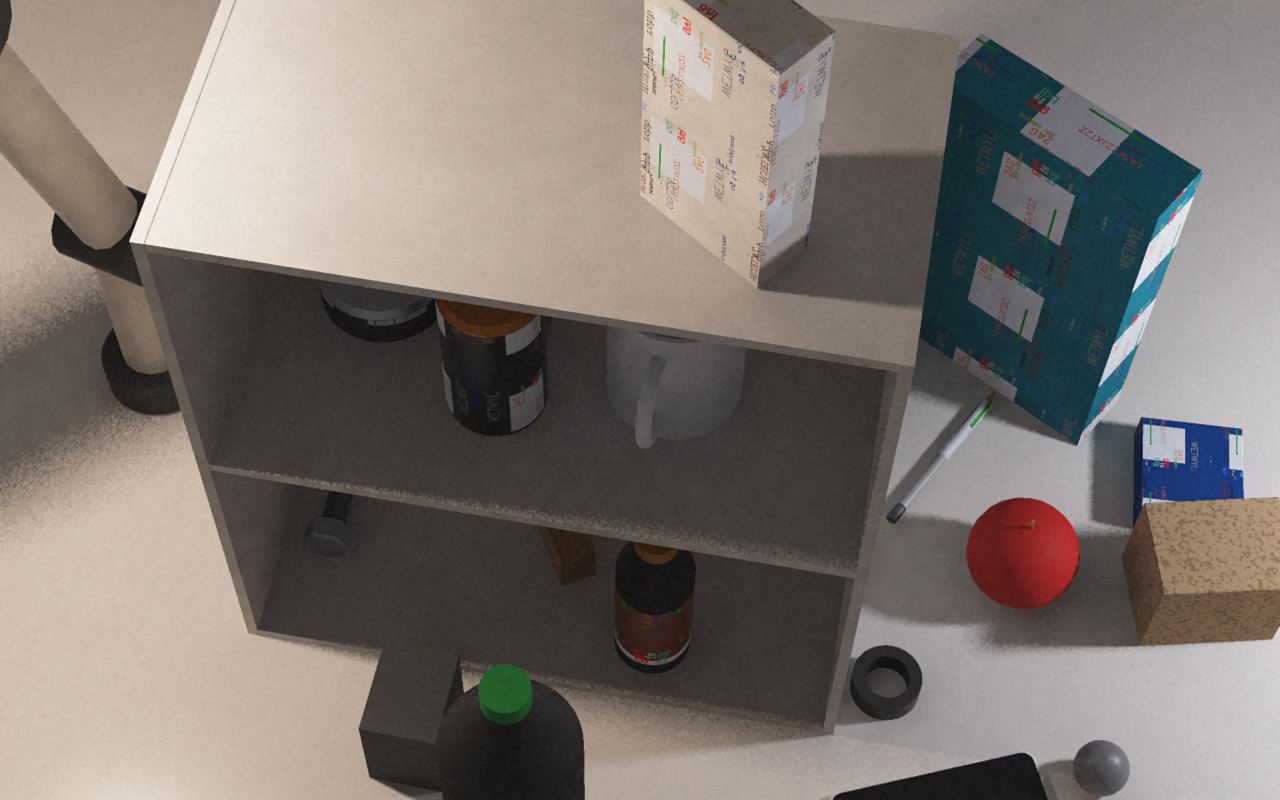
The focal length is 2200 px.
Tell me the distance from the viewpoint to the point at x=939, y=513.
~1.66 m.
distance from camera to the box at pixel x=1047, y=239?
~1.55 m.
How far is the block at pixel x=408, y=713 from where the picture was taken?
~1.48 m.
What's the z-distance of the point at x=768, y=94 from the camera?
~1.05 m.
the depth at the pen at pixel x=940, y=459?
~1.67 m.
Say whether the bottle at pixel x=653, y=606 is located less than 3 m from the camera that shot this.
Yep.
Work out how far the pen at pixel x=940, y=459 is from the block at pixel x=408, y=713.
~0.46 m.
